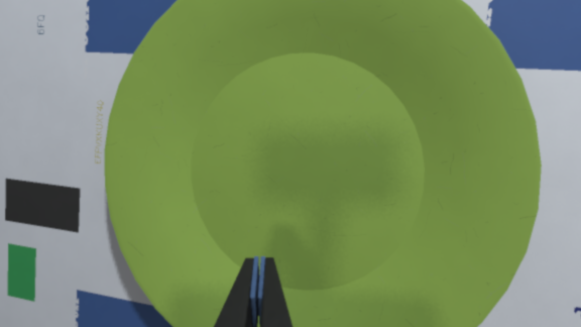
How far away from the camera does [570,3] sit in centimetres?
22.8

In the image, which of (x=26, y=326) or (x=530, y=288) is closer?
(x=530, y=288)

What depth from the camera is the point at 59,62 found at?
307mm

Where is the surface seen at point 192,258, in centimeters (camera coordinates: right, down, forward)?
(-6.8, 6.6, 28.0)

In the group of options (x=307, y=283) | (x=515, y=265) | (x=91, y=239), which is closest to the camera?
(x=515, y=265)

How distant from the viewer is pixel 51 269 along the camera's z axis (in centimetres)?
32.0

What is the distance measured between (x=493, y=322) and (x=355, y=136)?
0.457ft

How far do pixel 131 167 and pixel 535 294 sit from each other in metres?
0.266

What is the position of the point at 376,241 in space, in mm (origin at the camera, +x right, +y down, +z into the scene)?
(54, 49, 255)

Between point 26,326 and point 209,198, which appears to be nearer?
point 209,198

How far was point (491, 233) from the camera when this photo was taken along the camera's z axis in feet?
0.747

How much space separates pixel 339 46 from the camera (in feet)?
0.827

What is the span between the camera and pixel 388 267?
0.831ft

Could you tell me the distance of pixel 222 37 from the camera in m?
0.264

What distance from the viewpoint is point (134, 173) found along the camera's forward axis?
0.916ft

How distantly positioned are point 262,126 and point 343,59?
0.067 m

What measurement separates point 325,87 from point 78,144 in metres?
0.194
